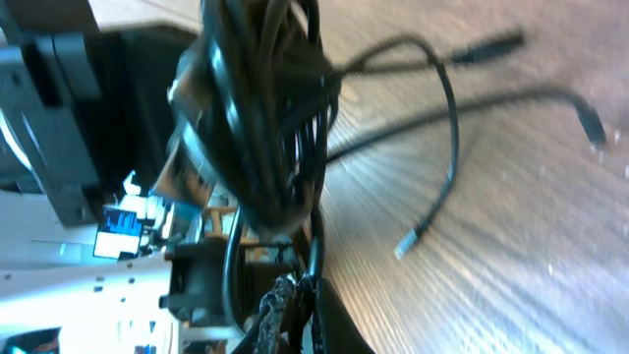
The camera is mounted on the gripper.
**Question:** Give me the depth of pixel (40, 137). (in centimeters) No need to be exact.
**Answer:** Estimated at 9cm.

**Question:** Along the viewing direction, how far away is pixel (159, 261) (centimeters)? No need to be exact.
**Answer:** Roughly 33cm.

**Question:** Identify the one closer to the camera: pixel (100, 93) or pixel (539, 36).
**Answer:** Pretty sure it's pixel (100, 93).

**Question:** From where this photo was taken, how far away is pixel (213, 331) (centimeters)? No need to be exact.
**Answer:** I'd say 33cm.

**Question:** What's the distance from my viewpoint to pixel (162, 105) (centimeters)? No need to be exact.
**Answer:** It's 12cm away.

